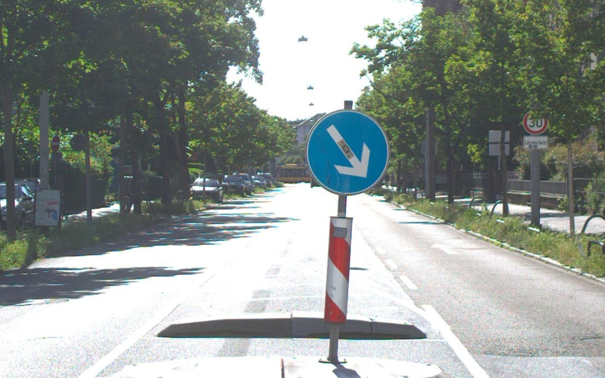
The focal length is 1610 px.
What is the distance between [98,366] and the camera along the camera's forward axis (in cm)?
1285

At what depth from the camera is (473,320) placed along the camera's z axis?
1761cm

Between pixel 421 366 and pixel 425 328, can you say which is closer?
pixel 421 366

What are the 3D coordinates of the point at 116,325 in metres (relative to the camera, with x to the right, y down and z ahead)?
(-1.93, 1.41, 16.68)

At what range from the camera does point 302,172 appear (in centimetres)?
1134

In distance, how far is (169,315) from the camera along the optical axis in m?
17.6

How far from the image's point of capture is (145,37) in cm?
3227

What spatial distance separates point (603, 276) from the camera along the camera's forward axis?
25.6m

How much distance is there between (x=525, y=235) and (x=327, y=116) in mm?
26194

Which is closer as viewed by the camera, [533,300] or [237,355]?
[237,355]

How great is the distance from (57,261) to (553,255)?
9.65 meters

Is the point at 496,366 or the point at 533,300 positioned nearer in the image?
the point at 496,366

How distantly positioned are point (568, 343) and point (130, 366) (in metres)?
4.45

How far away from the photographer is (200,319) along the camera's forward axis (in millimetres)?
17197

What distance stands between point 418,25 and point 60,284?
43.0m

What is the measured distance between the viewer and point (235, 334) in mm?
15145

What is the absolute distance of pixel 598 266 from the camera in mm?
27199

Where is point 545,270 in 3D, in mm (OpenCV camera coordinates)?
(4126, 1383, 27394)

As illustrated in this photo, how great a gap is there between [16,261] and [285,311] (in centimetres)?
1211

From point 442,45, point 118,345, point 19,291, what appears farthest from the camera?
point 442,45

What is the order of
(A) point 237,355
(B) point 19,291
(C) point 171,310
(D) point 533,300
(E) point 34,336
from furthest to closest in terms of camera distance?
(B) point 19,291
(D) point 533,300
(C) point 171,310
(E) point 34,336
(A) point 237,355

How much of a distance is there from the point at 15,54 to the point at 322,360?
2048 cm

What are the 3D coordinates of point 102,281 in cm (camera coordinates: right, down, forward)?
(-304, 139, 2443)
